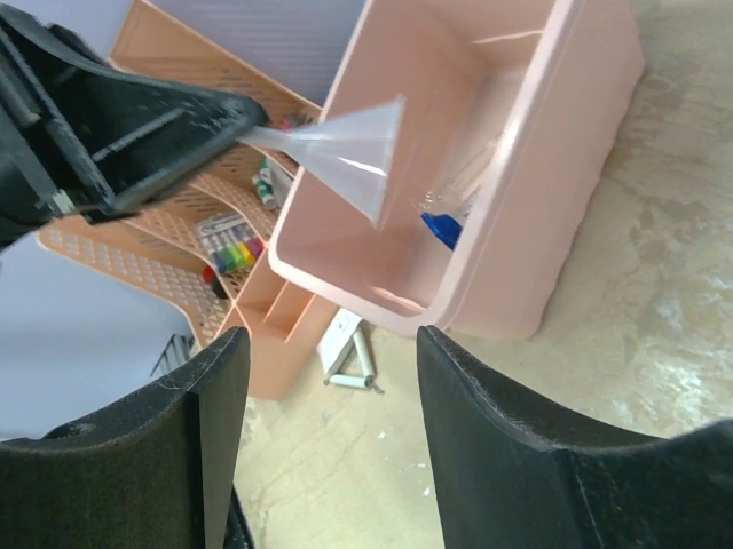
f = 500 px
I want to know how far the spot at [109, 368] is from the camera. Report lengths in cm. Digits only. 84.0
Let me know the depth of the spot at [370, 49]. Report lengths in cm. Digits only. 44.5
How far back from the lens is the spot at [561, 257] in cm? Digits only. 39.2
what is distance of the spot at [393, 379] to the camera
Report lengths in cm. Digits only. 48.8
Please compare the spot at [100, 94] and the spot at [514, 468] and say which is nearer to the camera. spot at [514, 468]
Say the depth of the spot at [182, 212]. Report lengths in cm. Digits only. 72.2
